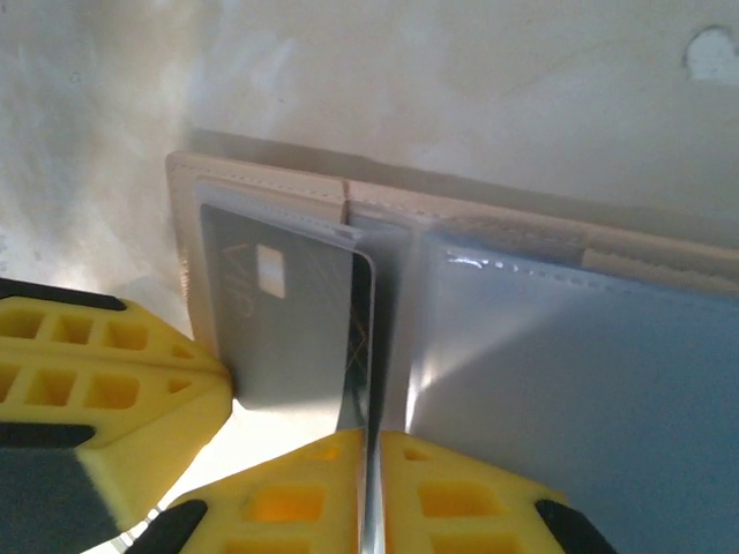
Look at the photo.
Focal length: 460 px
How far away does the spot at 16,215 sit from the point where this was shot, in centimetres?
22.4 centimetres.
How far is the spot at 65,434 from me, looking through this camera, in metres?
0.091 metres.
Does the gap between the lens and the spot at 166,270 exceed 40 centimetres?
Nope.
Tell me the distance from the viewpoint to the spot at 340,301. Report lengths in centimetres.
8.8 centimetres.
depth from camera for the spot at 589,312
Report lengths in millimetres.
64 millimetres.
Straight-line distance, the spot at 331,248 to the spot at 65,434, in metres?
0.066 metres.
